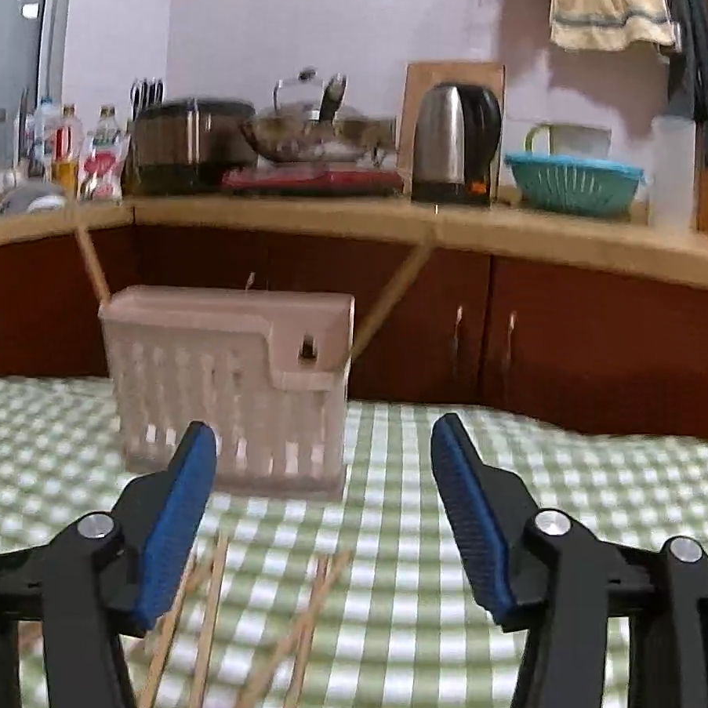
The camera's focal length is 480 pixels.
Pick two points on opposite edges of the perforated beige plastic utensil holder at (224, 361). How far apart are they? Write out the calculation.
Physical size: about 15.4 cm
Edges: (219, 486), (227, 292)
Apparent size = sqrt((227 - 219)^2 + (486 - 292)^2) = 194 px
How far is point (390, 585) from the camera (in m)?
0.270
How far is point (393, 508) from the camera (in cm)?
34.6
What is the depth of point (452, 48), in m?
1.069
